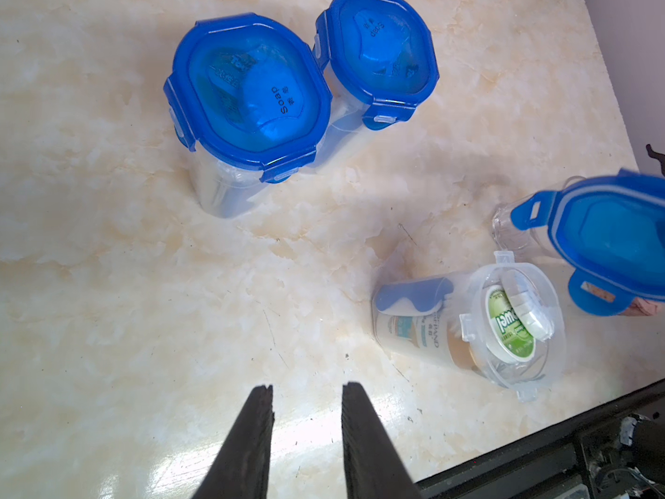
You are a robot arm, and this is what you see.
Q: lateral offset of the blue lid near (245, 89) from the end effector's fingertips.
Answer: Should be 3 centimeters to the left.
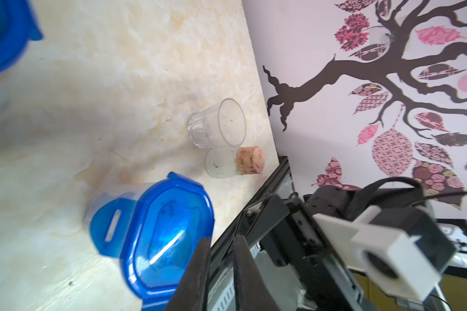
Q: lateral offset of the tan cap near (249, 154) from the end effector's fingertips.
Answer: Should be 5 centimeters to the right.
